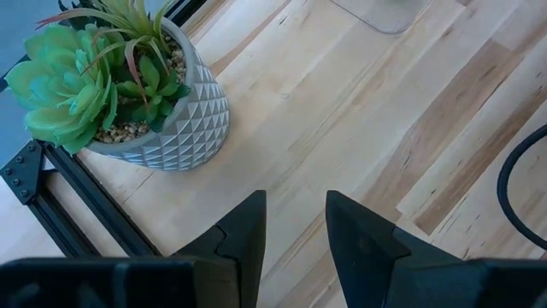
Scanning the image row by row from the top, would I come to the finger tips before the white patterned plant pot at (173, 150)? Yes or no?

No.

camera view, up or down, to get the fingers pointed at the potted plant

Up, in the camera frame.

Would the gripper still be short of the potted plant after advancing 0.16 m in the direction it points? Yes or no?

No

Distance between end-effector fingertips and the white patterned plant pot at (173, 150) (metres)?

0.182 m, roughly.

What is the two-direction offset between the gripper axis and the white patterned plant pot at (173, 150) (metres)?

It's 0.105 m left and 0.027 m down.

